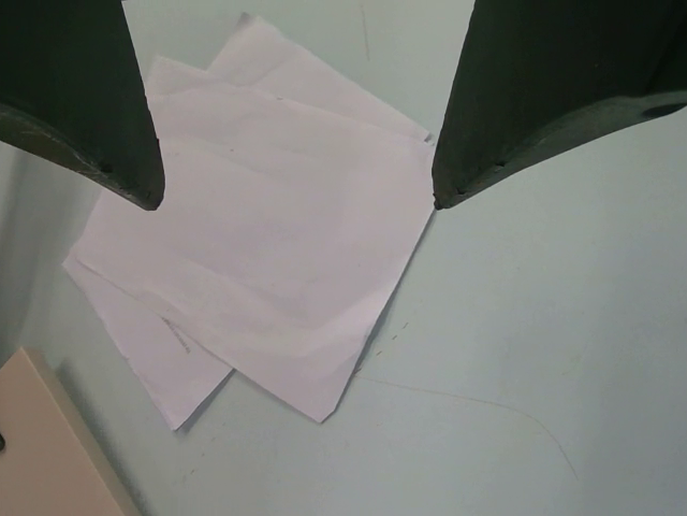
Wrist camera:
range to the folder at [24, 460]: 37 cm
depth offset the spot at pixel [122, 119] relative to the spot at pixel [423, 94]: -24 cm
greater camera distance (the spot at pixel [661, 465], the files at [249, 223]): the files at [249, 223]
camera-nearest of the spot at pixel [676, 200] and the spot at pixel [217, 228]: the spot at pixel [676, 200]
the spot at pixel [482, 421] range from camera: 29 cm
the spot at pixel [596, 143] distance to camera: 30 cm
